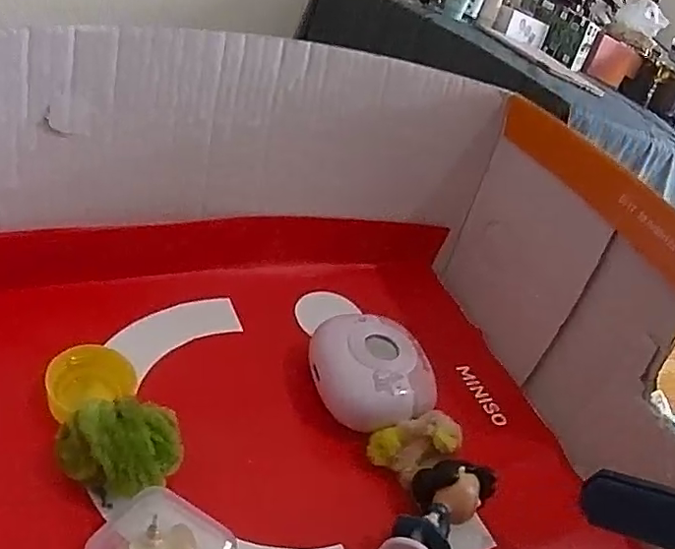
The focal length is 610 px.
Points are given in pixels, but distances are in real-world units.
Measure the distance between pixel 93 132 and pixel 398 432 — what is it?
0.154 metres

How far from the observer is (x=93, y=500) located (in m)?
0.158

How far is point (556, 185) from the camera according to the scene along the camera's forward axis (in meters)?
0.260

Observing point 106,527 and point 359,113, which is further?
point 359,113

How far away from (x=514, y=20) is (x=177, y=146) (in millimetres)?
1162

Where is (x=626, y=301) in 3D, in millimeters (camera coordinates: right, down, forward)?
(121, 5, 232)

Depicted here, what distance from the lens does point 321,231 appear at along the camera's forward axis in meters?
0.281

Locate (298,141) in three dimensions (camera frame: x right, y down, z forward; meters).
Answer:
(-0.014, -0.056, 0.251)

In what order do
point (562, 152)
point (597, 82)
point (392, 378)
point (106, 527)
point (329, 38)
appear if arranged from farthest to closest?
point (597, 82) > point (329, 38) > point (562, 152) > point (392, 378) > point (106, 527)

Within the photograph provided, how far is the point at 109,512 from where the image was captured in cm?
15.6

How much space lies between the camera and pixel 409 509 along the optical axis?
19.6 cm

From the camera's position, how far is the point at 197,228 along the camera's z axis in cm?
24.7

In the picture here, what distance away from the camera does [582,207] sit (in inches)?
9.75

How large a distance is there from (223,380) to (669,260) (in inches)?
7.04

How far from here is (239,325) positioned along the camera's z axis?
0.245 metres

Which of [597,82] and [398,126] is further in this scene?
[597,82]

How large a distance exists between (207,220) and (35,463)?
124mm
